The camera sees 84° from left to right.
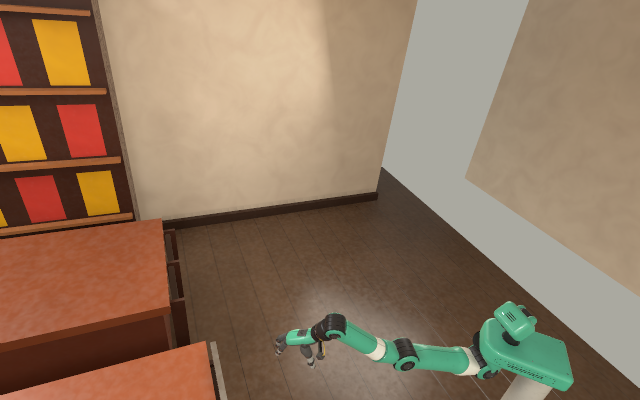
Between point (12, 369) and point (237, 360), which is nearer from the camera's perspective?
point (12, 369)

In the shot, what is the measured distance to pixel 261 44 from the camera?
364.1 centimetres

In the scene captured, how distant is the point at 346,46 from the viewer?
4008 millimetres

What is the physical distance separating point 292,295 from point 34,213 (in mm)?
2430

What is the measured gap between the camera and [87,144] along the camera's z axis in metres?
2.99

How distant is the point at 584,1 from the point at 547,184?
2285mm

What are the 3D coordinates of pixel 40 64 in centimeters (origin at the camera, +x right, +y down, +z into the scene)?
(-203.8, -98.8, 259.2)

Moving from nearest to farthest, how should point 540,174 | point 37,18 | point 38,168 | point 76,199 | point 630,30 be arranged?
point 37,18
point 38,168
point 76,199
point 630,30
point 540,174

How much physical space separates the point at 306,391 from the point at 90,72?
298.7 cm

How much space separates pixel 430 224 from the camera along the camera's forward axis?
4.98 m

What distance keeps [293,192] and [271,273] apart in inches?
51.82

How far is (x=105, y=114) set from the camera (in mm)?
2927

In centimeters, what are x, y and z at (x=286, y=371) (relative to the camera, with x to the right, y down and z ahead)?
(-27.4, 140.4, 291.1)

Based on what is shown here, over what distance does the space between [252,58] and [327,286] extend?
250.5 centimetres

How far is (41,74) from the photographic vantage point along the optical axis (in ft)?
8.61

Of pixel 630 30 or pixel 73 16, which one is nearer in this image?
pixel 73 16

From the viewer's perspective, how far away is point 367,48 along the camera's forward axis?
4120mm

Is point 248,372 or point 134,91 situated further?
point 134,91

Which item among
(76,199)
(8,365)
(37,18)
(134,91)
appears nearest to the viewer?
(8,365)

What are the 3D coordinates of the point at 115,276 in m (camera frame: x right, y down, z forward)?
(-1.367, 0.511, 2.376)

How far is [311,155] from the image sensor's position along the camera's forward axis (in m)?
4.59

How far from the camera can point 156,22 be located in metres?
3.19

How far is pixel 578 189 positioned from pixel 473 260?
1.72m
